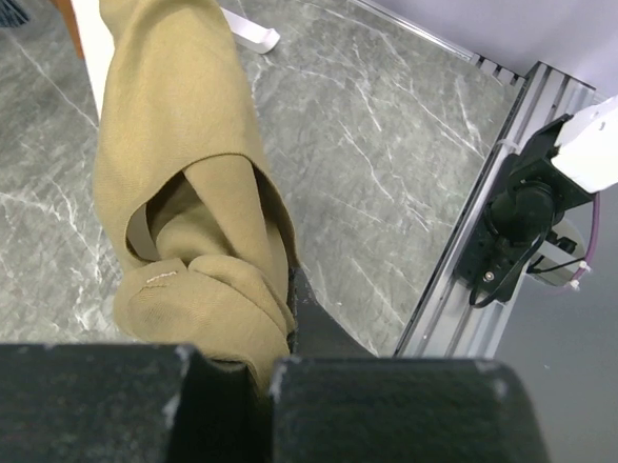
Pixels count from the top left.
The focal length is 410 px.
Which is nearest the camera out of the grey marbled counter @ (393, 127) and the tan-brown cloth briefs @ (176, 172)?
the tan-brown cloth briefs
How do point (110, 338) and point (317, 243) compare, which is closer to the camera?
point (110, 338)
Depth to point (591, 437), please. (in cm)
around 43.2 centimeters
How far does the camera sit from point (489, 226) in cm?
around 49.3 centimeters
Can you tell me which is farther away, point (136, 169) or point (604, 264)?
point (604, 264)
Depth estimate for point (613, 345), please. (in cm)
around 47.1 centimeters
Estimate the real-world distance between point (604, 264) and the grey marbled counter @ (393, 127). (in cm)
around 31.5 centimeters
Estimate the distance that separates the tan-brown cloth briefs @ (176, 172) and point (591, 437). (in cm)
around 51.1 centimeters
